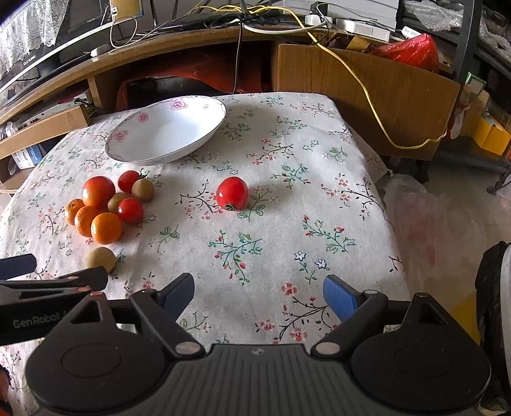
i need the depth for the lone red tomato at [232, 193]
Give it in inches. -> Around 8.5 in.
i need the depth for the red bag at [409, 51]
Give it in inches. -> Around 11.9 in.
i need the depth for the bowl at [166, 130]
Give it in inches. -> Around 13.1 in.
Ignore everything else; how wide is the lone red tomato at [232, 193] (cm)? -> Best guess: 3.2 cm.
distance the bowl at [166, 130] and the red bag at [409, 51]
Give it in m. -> Roughly 0.478 m.
